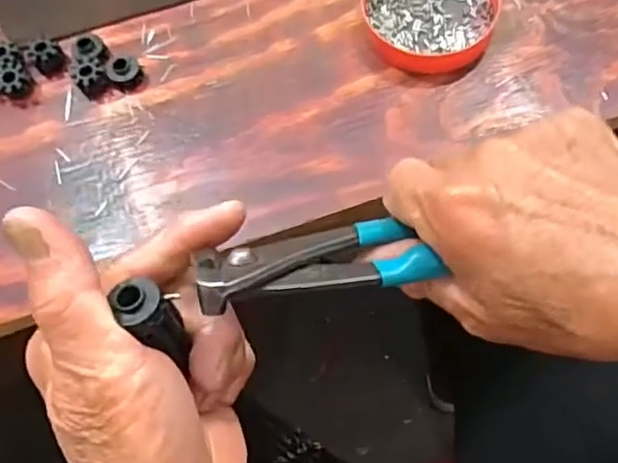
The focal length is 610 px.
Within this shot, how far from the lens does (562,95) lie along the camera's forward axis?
34.5cm

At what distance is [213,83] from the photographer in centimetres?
37.3

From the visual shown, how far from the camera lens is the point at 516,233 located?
0.19 m

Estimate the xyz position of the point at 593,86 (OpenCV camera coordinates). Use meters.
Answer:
(0.166, -0.085, 0.346)

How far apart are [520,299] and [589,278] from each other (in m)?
0.02

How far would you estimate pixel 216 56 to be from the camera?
0.38 metres

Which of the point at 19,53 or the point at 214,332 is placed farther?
the point at 19,53

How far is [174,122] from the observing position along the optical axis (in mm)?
365

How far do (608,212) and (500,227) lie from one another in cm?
3.5

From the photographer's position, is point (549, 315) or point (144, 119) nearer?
point (549, 315)

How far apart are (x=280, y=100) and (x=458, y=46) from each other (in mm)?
111

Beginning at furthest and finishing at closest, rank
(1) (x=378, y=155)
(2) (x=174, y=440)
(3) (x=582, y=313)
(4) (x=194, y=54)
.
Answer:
(4) (x=194, y=54)
(1) (x=378, y=155)
(2) (x=174, y=440)
(3) (x=582, y=313)

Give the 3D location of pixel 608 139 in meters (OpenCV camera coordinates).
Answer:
(0.103, -0.032, 0.202)

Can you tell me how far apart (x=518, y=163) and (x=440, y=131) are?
0.491ft

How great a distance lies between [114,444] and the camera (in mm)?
200

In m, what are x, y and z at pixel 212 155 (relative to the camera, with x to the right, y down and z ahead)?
(-0.054, -0.043, 0.354)

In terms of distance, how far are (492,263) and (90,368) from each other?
0.435 ft

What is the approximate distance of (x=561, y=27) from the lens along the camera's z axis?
1.201 feet

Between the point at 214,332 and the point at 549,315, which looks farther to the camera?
the point at 214,332

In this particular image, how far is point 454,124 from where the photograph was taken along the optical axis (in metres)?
0.34

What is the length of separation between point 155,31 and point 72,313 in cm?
24.1

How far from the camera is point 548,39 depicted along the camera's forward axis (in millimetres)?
361

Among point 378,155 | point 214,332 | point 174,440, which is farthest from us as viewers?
point 378,155
